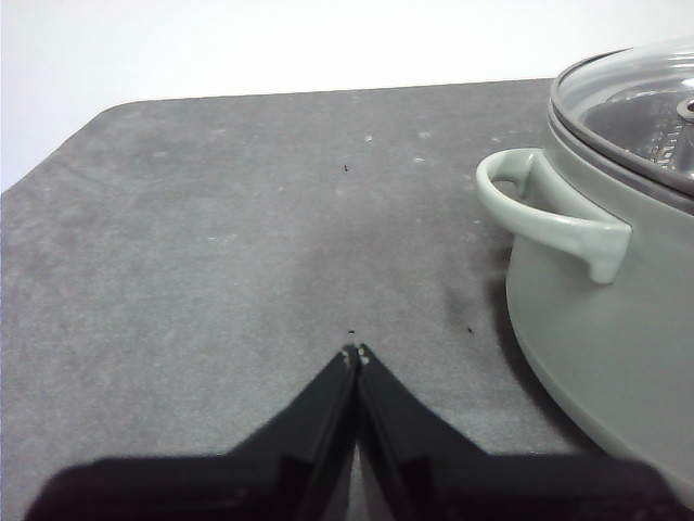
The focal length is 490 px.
Of the spot at pixel (52, 125) and the lid at (640, 103), the one in front from the camera's view is the lid at (640, 103).
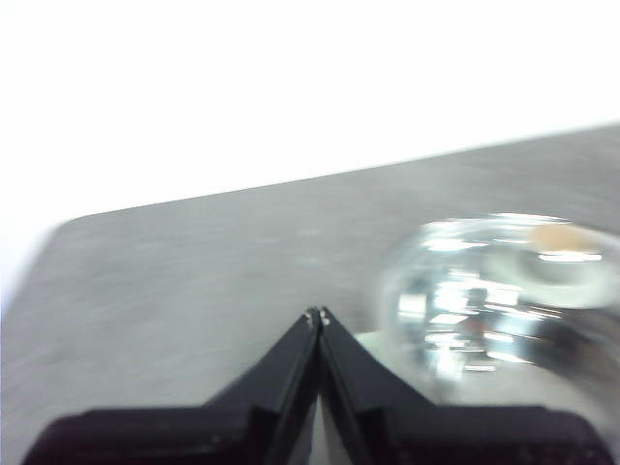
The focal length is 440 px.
Of the spot at pixel (55, 267) and the spot at pixel (498, 105), the one in front from the camera's view is the spot at pixel (55, 267).
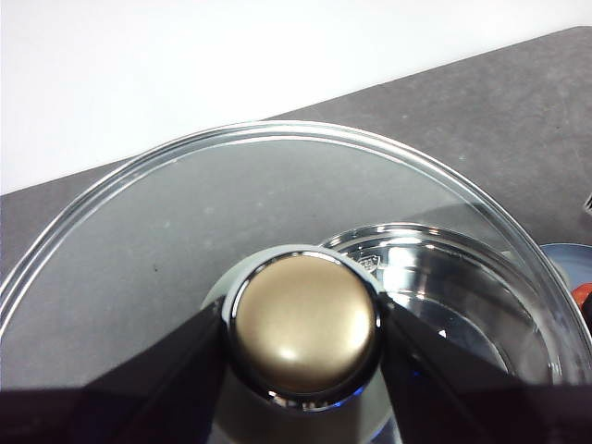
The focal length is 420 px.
Of the spot at pixel (443, 67) and the spot at pixel (14, 68), the one in front from the camera's view is the spot at pixel (14, 68).
